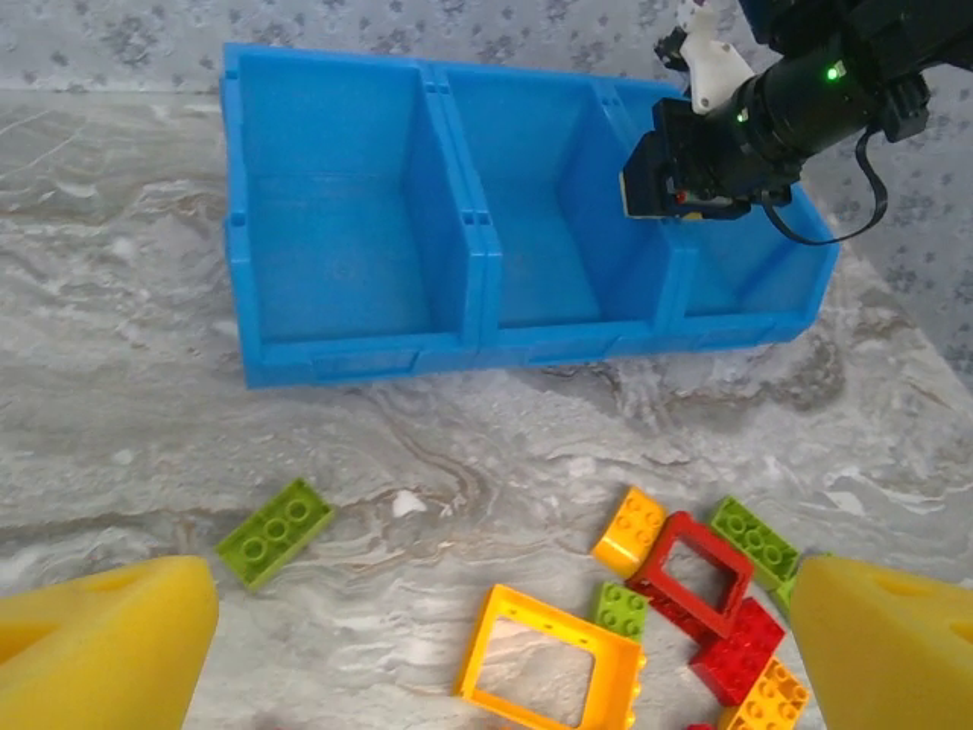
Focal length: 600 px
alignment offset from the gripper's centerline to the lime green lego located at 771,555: right: 19.8 cm, then down: 23.9 cm
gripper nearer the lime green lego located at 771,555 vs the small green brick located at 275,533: small green brick
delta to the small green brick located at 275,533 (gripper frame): left: 13.4 cm, then down: 17.1 cm, then forward: 20.7 cm
